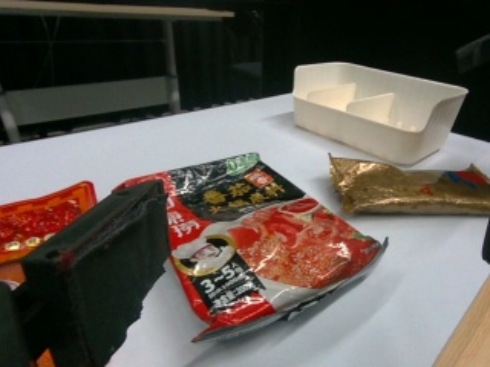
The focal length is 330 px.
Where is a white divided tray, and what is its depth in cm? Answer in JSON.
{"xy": [385, 110], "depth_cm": 53.9}
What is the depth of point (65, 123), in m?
1.82
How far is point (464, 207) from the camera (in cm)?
33.7
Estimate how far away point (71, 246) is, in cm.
5.6
